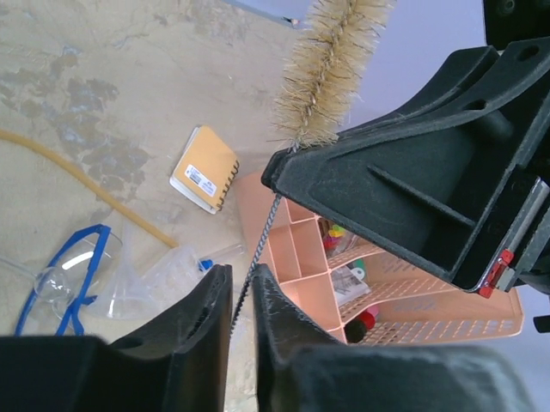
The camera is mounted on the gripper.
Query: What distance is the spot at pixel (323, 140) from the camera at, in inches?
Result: 4.9 inches
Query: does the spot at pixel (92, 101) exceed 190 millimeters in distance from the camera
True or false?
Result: True
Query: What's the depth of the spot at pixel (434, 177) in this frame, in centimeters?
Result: 14.5 centimeters
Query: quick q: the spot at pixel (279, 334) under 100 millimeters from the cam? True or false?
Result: True
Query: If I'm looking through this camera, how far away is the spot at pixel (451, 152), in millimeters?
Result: 145 millimeters
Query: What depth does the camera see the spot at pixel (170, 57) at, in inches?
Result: 20.2 inches
